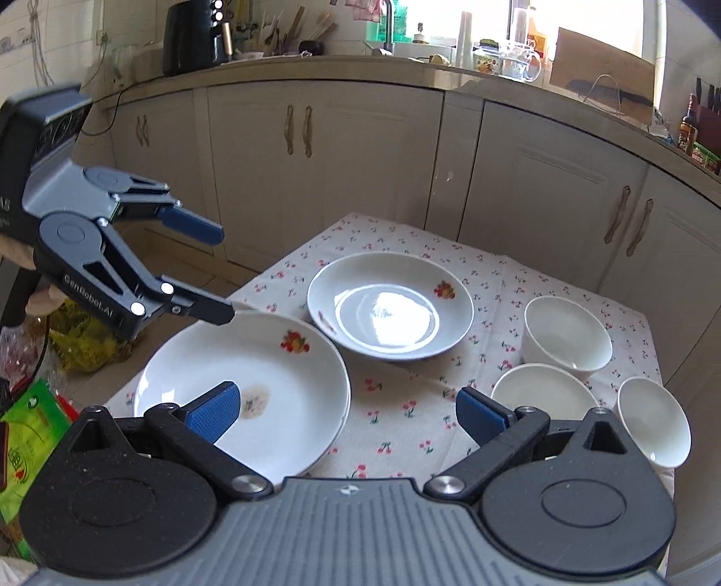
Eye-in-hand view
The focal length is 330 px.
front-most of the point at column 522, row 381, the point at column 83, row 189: The point at column 83, row 189
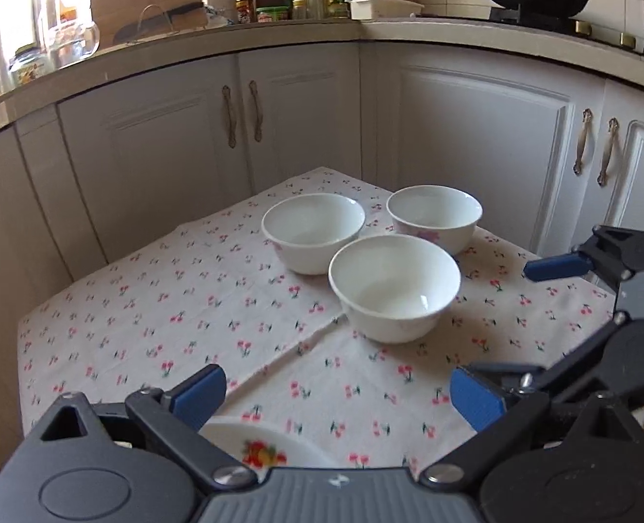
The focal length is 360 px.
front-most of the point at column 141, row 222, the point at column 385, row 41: The point at column 141, row 222
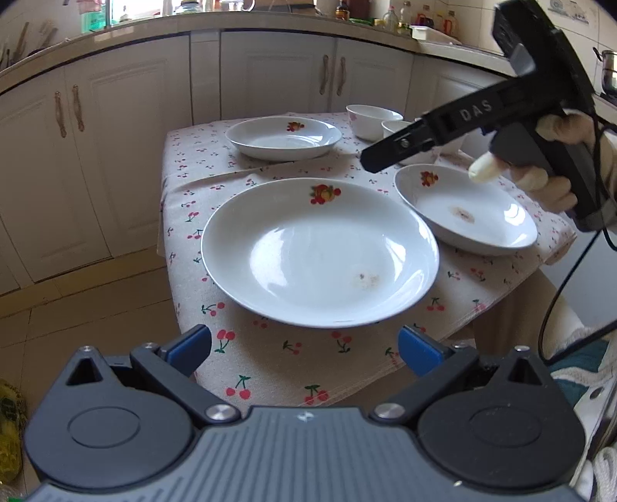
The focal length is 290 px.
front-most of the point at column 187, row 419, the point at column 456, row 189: The point at column 187, row 419
